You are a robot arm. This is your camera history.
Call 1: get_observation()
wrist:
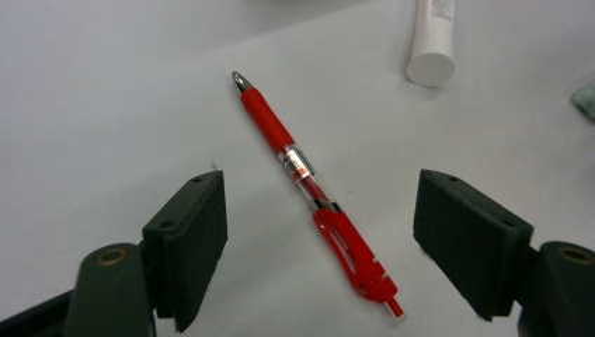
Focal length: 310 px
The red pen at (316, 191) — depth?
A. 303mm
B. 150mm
B.
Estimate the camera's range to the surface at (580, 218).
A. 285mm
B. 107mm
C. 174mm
C.
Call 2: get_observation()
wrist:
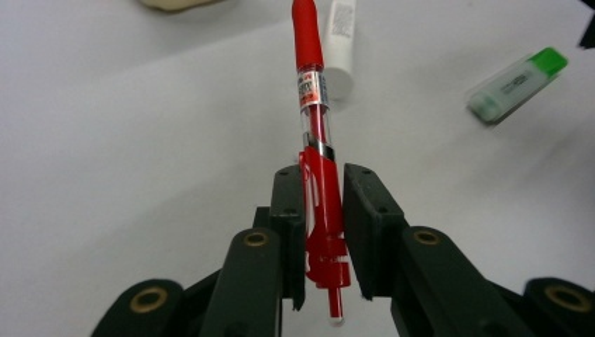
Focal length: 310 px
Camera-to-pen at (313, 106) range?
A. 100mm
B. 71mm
A.
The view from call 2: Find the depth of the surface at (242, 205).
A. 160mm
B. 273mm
A.
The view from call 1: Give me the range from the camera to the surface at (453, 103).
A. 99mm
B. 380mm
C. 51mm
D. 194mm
D.
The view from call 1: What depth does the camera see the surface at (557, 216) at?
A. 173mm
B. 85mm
A.
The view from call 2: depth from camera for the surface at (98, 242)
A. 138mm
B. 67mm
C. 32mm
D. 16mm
A.
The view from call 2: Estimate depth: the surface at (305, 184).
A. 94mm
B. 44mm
A.
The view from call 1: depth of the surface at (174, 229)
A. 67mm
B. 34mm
A.
